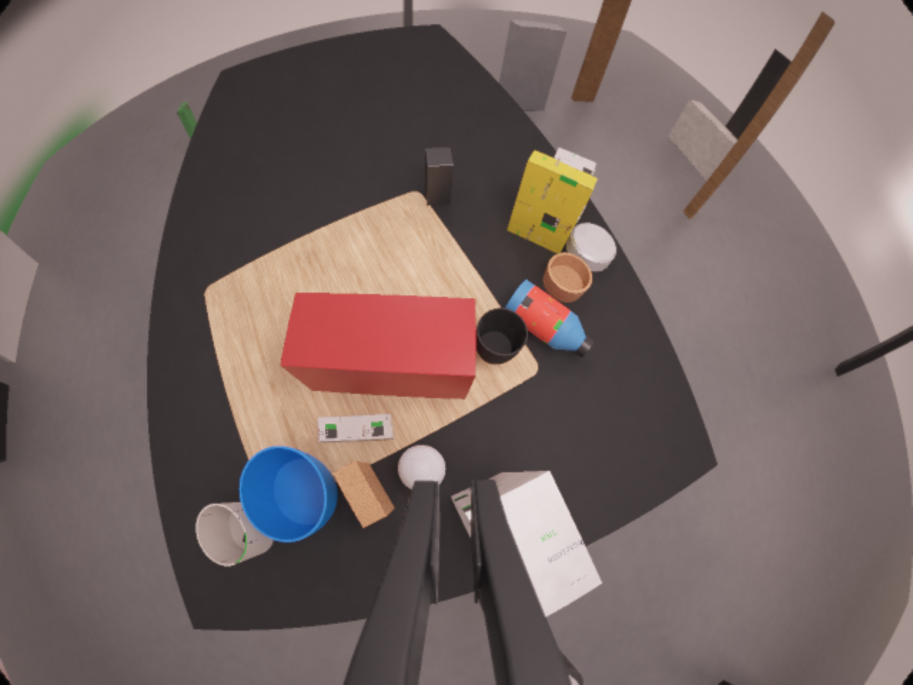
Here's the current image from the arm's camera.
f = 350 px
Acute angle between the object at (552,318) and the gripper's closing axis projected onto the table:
38°
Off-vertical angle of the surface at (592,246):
90°
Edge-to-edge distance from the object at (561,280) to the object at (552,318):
3 cm
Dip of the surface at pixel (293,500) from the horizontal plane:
0°
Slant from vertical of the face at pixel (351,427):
90°
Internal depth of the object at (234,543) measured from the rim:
8 cm
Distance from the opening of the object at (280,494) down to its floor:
8 cm
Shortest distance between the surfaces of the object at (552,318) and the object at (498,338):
1 cm
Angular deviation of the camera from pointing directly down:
22°
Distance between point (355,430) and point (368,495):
10 cm
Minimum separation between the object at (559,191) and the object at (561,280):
2 cm
